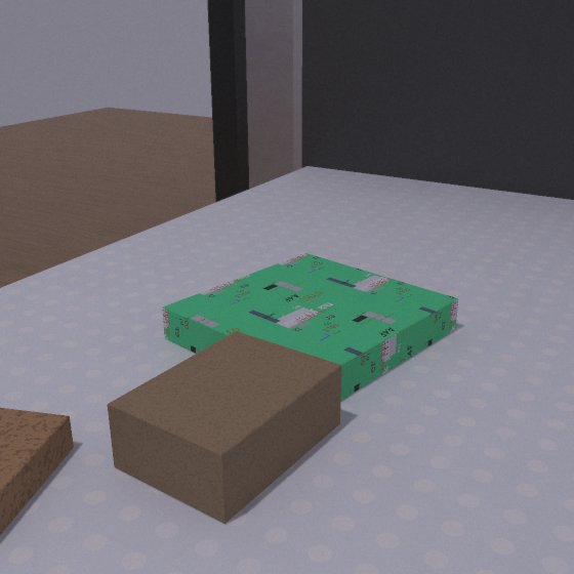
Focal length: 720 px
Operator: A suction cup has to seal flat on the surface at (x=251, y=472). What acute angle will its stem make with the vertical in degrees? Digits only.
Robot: 90
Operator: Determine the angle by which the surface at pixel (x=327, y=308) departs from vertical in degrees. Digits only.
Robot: 90
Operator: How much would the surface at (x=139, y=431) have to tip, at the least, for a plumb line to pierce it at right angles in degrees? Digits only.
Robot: 90
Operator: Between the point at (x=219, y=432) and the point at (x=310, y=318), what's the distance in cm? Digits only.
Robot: 20
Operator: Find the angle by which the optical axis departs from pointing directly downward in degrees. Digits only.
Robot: 68
